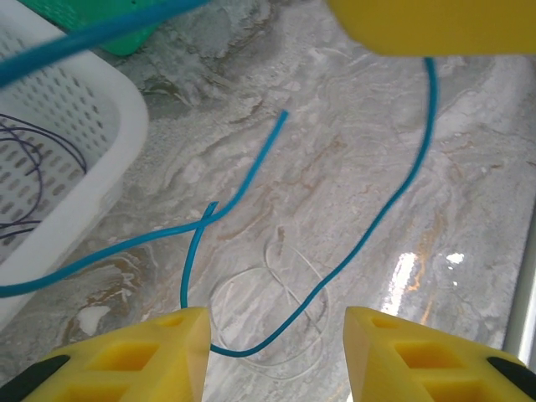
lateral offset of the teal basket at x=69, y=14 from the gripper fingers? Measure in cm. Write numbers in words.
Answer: Fifteen centimetres left
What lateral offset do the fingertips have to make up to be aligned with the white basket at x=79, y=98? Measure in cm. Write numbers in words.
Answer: Twelve centimetres left
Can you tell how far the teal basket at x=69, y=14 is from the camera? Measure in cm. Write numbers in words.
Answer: Twenty-four centimetres
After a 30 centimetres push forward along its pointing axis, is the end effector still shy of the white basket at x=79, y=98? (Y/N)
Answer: N
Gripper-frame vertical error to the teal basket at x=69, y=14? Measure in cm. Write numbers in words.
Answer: Nine centimetres up
